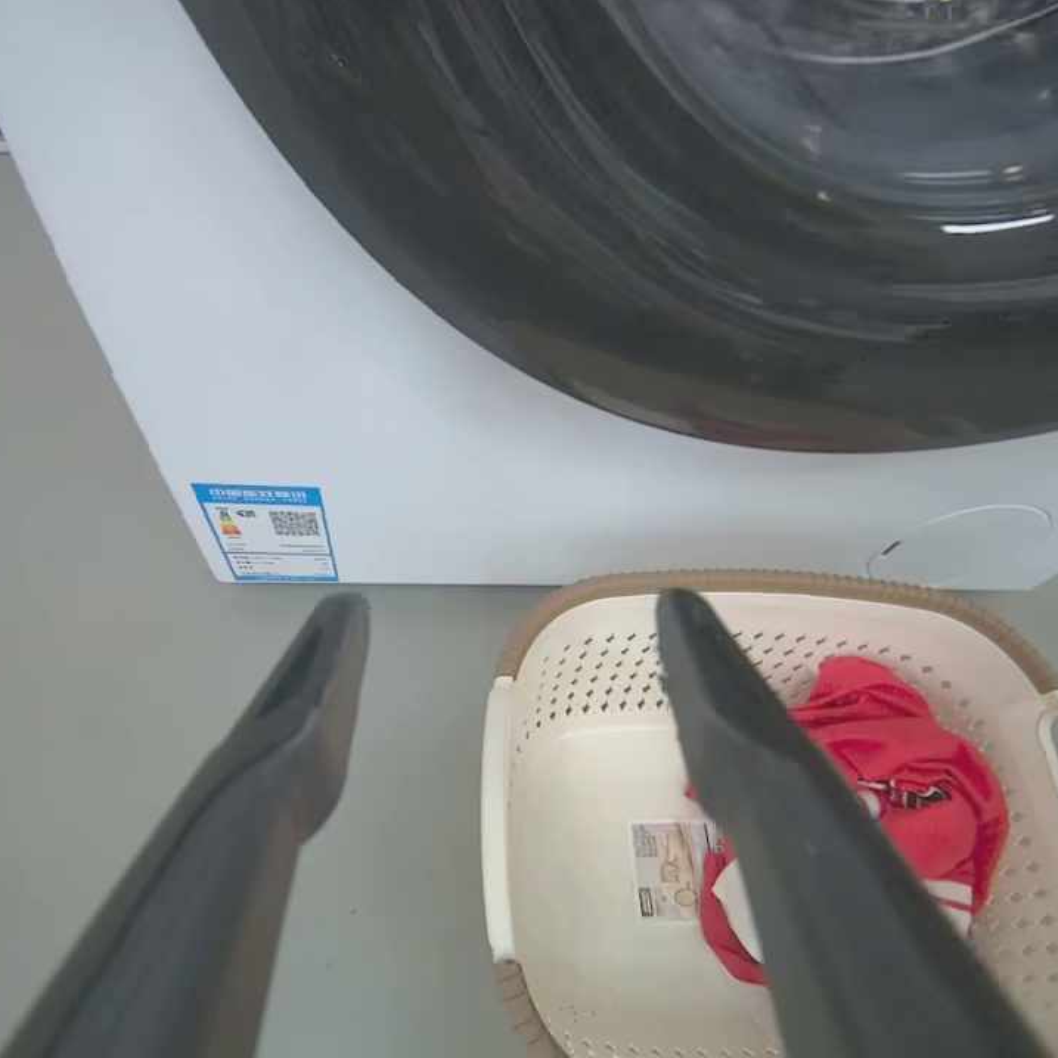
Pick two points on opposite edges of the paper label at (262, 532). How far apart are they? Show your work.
Physical size ≈ 6.7 cm
Edges: (213, 532), (328, 532)
Size in pixels = 328 - 213 = 115 px
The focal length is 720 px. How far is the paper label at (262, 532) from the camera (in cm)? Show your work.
Distance = focal length · physical size / size in pixels = 720 · 6.7 / 115 = 41.9 cm
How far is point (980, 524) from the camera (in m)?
0.44
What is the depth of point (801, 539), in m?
0.45
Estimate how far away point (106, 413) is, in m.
0.56
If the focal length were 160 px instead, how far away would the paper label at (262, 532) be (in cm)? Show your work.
Distance = focal length · physical size / size in pixels = 160 · 6.7 / 115 = 9.3 cm
